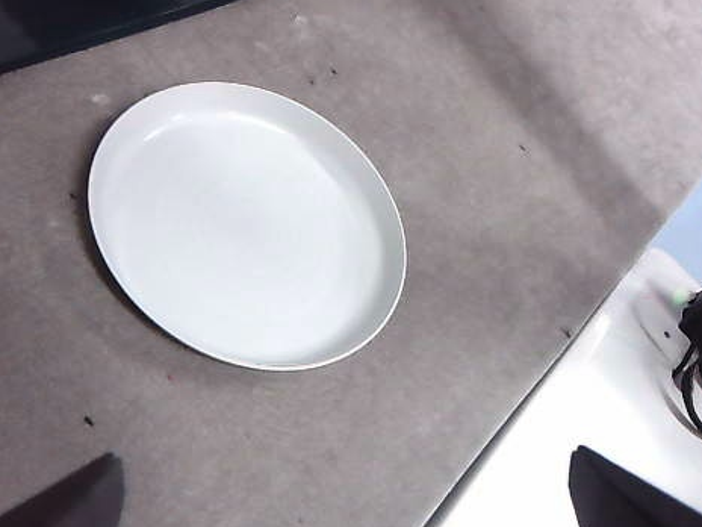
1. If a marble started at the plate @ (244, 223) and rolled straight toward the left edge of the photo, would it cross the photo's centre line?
no
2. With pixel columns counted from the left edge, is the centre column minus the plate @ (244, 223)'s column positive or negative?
positive
